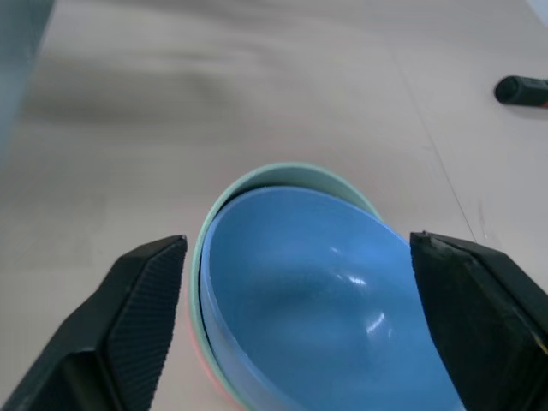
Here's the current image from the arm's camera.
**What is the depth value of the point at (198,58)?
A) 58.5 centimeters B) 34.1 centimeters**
B

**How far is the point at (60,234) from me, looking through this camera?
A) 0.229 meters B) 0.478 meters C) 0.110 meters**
A

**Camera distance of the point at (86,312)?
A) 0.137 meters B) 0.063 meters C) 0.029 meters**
B

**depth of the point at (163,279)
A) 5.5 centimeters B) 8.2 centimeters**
B

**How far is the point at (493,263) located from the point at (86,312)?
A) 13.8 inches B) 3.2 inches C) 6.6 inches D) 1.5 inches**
B

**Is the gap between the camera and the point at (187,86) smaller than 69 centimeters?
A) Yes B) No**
A

